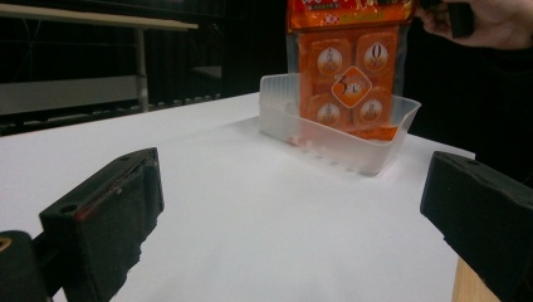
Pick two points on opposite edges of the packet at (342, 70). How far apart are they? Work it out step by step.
True size ≈ 16.7 cm
Edges: (289, 70), (401, 70)
Size in the image = 401 - 289 = 112 px
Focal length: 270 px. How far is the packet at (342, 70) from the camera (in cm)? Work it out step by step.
Depth = focal length * true size / size in the image = 270 * 16.7 / 112 = 40.3 cm
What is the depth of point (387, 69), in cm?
39.9
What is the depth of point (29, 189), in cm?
26.5
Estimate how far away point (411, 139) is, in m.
0.546
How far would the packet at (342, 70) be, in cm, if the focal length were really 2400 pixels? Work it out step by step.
Depth = focal length * true size / size in the image = 2400 * 16.7 / 112 = 357.9 cm
